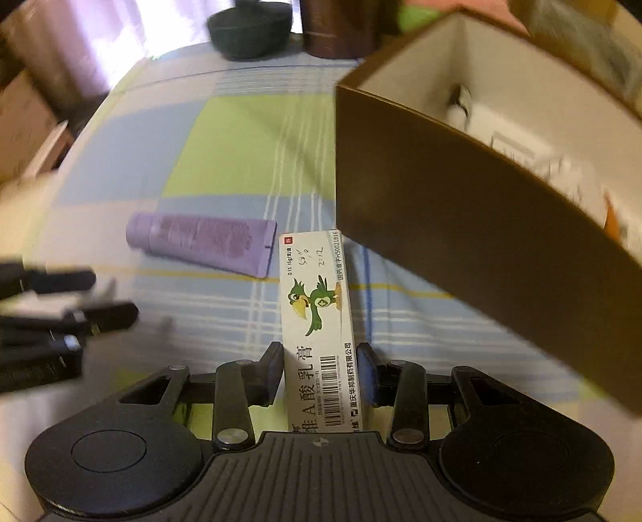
For this image, is the camera closer to the spot at pixel x=128, y=199 or not, when compared with the spot at pixel x=416, y=384?
A: Yes B: No

B: No

Of the spot at pixel x=114, y=110 and the spot at pixel x=220, y=162, which is a longer way from the camera?
A: the spot at pixel x=220, y=162 B: the spot at pixel x=114, y=110

B: the spot at pixel x=114, y=110

The spot at pixel x=201, y=414 is how far from the camera?
A: 25.6 centimeters B: 5.6 centimeters C: 9.3 centimeters D: 15.4 centimeters

D: 15.4 centimeters

